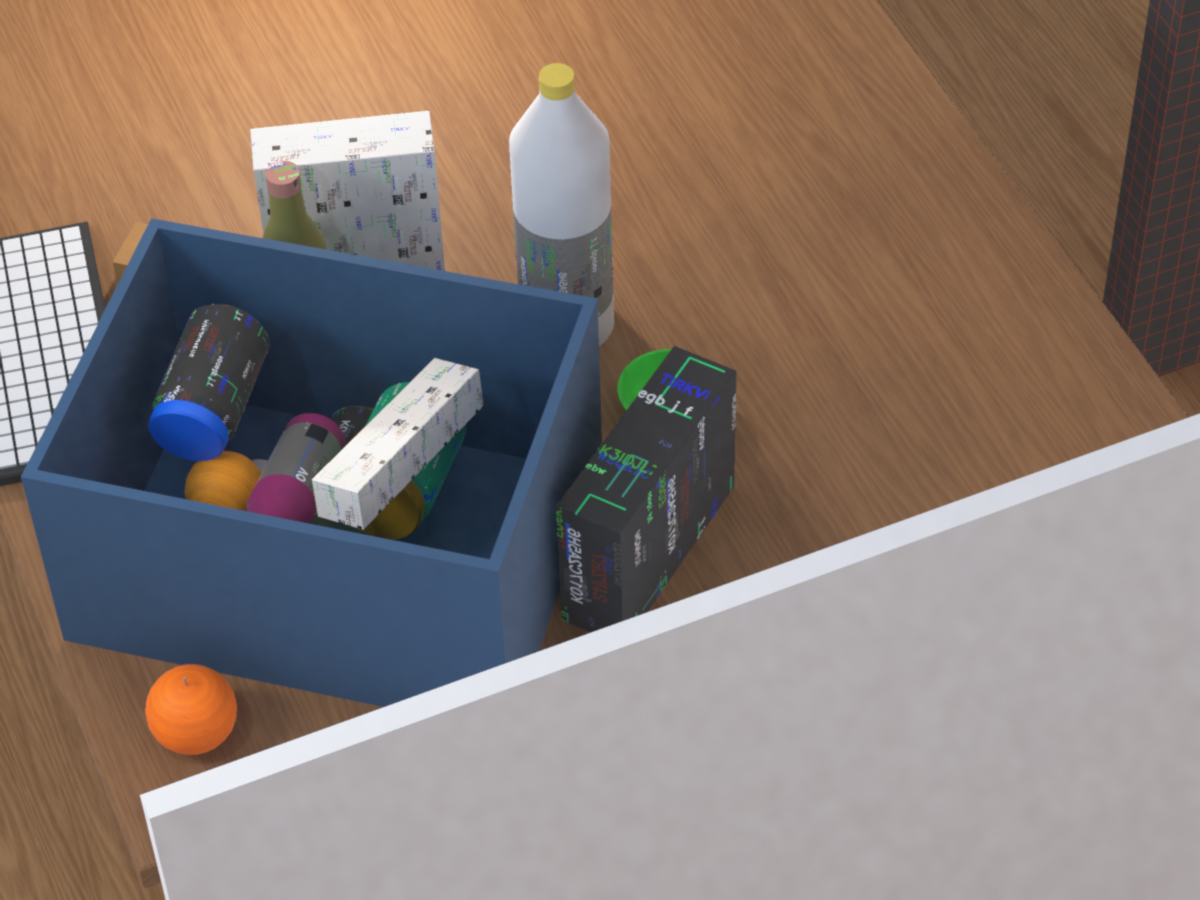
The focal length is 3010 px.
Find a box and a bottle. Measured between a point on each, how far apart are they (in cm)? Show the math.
Box: pixel (647, 492), depth: about 247.7 cm
Bottle: pixel (563, 196), depth: about 262.9 cm
Offset in the image plane: about 26.6 cm
Depth offset = 262.9 - 247.7 = 15.2 cm
Straight-line distance = sqrt(offset in the image plane^2 + depth offset^2) = sqrt(26.6^2 + 15.2^2) = 30.6 cm
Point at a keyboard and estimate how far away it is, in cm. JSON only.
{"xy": [41, 331], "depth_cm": 279.8}
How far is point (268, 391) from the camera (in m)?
2.729
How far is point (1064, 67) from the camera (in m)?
4.379
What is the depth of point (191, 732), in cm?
246.1
